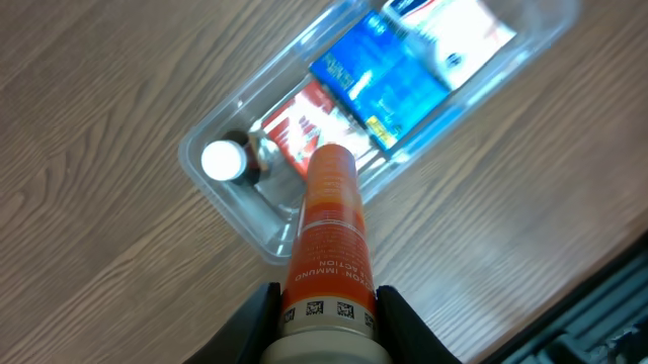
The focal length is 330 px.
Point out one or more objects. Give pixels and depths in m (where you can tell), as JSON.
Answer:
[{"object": "white cap", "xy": [220, 161], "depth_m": 0.241}, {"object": "orange tube", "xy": [328, 228], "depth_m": 0.102}, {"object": "container", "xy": [219, 192]}]

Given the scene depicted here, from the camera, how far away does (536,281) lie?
0.38 metres

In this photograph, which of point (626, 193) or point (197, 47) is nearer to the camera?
point (197, 47)

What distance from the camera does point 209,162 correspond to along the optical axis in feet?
0.79

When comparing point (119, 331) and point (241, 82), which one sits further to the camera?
point (119, 331)

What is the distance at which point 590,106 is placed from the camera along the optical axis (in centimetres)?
35.8

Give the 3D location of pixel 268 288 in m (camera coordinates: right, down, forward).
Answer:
(-0.015, 0.028, 0.086)

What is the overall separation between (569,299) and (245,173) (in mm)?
390

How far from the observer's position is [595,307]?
1.209 ft

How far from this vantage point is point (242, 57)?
346 millimetres

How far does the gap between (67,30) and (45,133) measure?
11.2cm

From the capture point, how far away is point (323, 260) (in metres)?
0.09

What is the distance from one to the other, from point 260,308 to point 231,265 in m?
0.31

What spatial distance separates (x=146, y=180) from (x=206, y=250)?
0.10m

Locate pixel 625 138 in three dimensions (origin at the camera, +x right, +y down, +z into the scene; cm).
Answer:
(33.4, -5.0, 36.1)

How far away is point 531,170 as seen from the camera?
0.36 m

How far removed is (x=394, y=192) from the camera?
1.191ft

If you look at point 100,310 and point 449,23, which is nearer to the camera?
point 449,23
